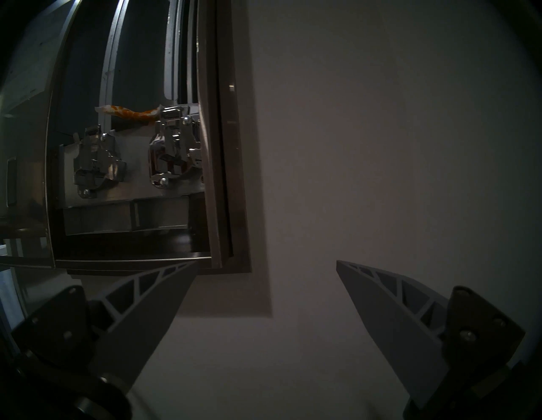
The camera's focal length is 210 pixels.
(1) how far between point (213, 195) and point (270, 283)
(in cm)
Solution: 15.5
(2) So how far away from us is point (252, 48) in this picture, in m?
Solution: 0.282
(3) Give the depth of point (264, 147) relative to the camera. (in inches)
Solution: 11.3
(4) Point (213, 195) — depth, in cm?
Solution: 23.5
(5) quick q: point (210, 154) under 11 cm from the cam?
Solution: nope
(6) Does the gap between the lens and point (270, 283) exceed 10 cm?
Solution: yep
